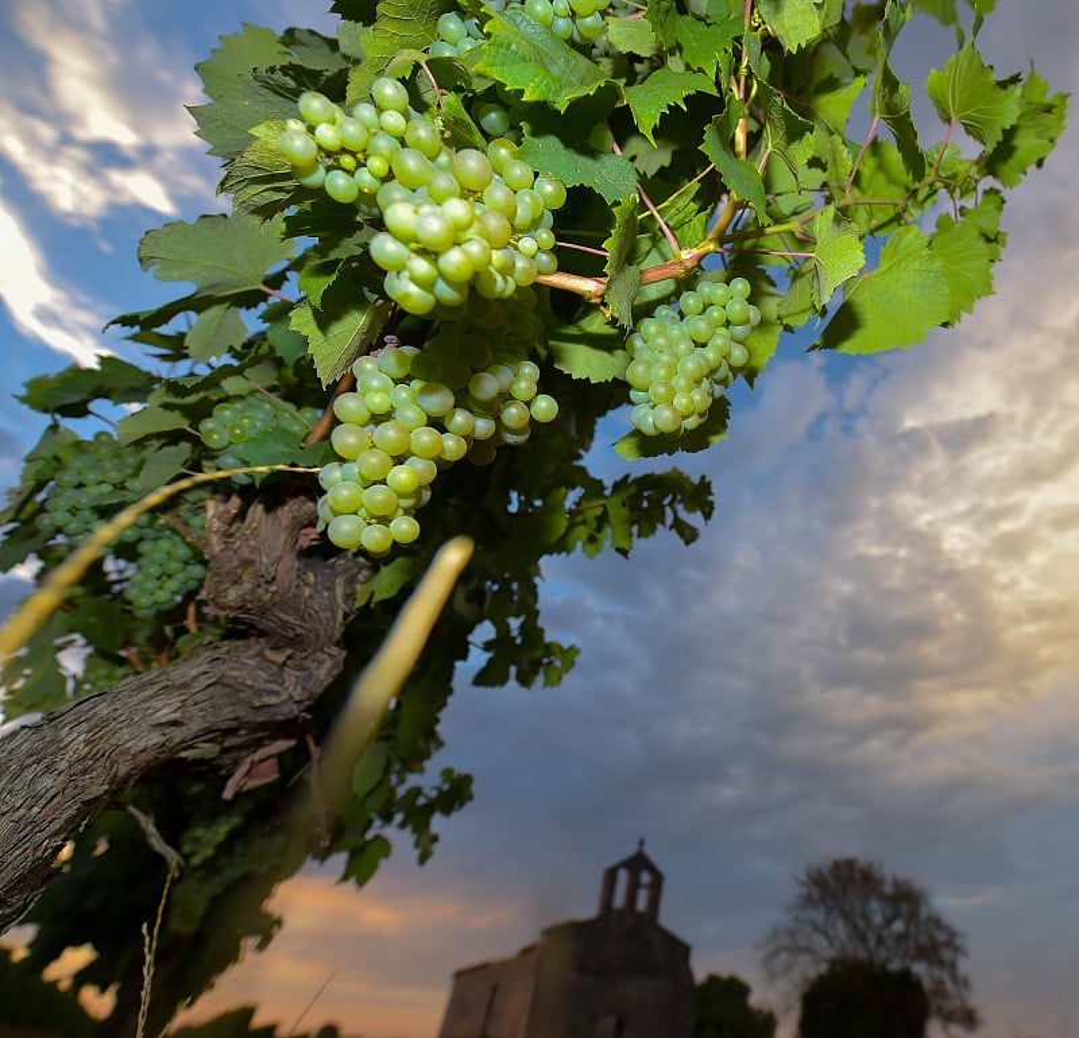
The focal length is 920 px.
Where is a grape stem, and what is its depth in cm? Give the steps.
Location: (653, 210)
Edges: (613, 142), (679, 251)
Apparent span = √((679 − 613)² + (251 − 142)²) = 127 px
Actual span ≈ 5.6 cm
Distance from the camera = focal length × actual span / apparent span = 920 × 5.6 / 127 = 40.6 cm
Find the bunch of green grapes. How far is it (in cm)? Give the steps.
Location: (428, 198)
Edges: (298, 104), (552, 271)
Apparent span = √((552 − 298)² + (271 − 104)²) = 304 px
Actual span ≈ 10.8 cm
Distance from the camera = focal length × actual span / apparent span = 920 × 10.8 / 304 = 32.7 cm
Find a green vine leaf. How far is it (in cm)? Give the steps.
Location: (215, 254)
Edges: (139, 255), (293, 251)
Apparent span = √((293 − 139)² + (255 − 251)²) = 154 px
Actual span ≈ 9.8 cm
Distance from the camera = focal length × actual span / apparent span = 920 × 9.8 / 154 = 58.5 cm
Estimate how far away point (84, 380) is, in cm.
78.9
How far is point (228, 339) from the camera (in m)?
0.646
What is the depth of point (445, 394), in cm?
39.8
